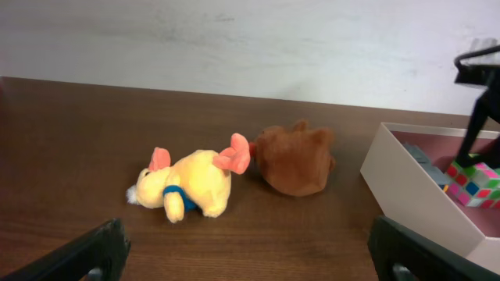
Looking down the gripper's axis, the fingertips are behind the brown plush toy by 218 millimeters.
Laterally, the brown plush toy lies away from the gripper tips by 51 millimeters to the right.
